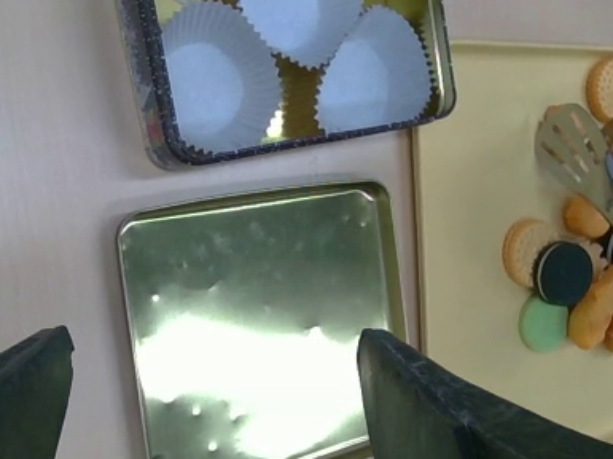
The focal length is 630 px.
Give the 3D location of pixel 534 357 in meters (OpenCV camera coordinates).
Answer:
(0.167, 0.096, 0.475)

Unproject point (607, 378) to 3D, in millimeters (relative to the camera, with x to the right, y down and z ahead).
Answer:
(238, 119, 513)

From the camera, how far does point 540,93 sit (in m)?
0.473

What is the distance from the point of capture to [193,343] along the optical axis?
34.9cm

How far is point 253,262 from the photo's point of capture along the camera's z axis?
36.6 cm

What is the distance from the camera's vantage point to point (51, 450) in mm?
127

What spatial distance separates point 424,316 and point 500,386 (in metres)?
0.091

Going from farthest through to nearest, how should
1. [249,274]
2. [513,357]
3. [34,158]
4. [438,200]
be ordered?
[513,357] → [438,200] → [249,274] → [34,158]

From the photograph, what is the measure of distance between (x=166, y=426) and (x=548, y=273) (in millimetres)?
280

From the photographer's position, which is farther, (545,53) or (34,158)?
(545,53)

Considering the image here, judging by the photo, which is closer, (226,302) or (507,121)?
(226,302)

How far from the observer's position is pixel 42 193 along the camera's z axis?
30.9cm

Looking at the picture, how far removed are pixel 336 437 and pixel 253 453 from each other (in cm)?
5.8

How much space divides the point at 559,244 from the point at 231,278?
23.8 centimetres

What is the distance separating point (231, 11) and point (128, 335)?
0.179m

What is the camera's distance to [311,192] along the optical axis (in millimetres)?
384

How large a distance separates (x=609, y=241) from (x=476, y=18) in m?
0.193

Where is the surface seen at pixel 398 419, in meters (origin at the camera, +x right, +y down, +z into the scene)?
(0.017, 0.036, 0.118)

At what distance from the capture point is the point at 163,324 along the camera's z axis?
0.340 m

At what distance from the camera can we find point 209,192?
1.160 ft

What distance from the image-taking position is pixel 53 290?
31.2 cm

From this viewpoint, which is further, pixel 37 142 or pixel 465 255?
pixel 465 255

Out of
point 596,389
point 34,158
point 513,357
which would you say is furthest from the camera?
point 596,389
